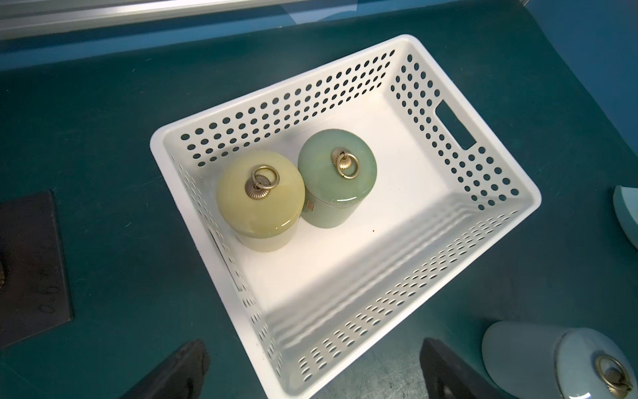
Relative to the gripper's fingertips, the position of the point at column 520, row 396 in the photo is lower.
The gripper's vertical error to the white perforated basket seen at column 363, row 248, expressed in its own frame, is 77 millimeters down.
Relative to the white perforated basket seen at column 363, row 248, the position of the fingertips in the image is lower.
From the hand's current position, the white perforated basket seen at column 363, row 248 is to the right.
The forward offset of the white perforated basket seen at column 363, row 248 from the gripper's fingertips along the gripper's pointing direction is 174 millimeters.
